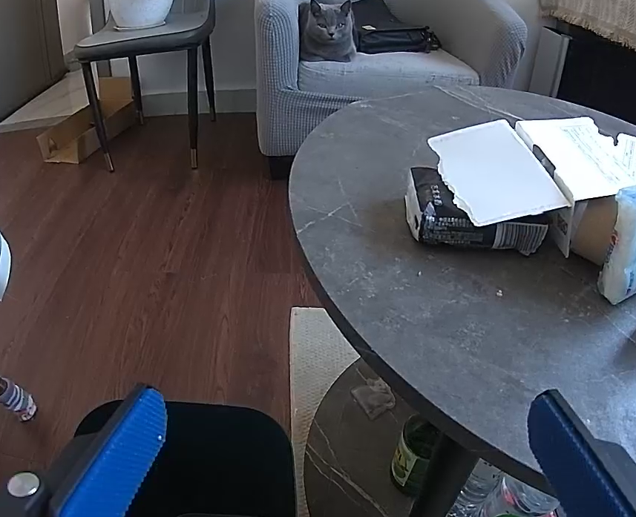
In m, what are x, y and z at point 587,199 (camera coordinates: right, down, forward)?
(0.133, -0.030, 0.197)

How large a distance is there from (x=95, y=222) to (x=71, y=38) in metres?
2.04

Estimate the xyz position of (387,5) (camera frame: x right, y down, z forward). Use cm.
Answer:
(22.4, -85.9, 136.5)

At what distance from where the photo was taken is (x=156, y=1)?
3.843ft

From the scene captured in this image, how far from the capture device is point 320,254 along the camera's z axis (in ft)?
0.74

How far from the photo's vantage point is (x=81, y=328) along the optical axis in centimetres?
85.5

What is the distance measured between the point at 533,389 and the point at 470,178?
0.11m

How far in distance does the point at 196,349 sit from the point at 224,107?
3.914 feet

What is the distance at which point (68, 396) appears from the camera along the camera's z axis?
28.56 inches

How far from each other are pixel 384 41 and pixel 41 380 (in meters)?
1.19

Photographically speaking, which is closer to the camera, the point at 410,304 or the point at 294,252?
the point at 410,304

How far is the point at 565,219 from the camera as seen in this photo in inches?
8.38

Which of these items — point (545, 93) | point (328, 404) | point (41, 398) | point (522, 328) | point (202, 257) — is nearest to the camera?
point (522, 328)

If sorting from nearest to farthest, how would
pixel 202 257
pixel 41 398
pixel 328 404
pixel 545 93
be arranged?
pixel 328 404 < pixel 41 398 < pixel 202 257 < pixel 545 93

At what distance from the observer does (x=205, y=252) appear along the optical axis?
1060 millimetres

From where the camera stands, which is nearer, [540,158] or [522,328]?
[522,328]

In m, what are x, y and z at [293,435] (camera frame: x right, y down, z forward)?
(-0.041, 0.283, 0.692)

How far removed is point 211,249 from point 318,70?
1.658 feet

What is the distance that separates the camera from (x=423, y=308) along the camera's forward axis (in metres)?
0.20

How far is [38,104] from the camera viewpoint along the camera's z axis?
6.563ft

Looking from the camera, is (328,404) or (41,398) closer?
(328,404)

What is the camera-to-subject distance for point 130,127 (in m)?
1.66

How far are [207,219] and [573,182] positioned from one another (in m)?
1.05
